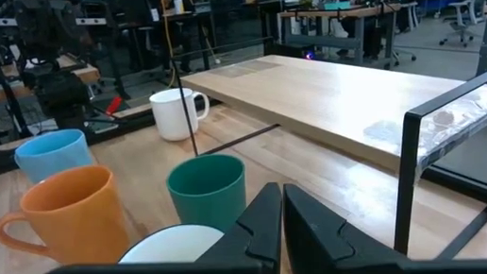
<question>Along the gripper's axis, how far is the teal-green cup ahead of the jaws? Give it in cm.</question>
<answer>Still 21.4 centimetres.</answer>
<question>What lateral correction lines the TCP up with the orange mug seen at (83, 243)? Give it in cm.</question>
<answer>About 18.9 centimetres to the left.</answer>
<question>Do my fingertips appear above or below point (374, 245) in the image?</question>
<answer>In the image, the fingertips are above point (374, 245).</answer>
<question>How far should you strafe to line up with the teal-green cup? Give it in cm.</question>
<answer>My estimate is 6.9 centimetres to the left.</answer>
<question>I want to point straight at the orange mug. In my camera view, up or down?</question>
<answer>Move down in the image.</answer>
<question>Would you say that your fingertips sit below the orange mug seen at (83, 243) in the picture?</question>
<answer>No.</answer>
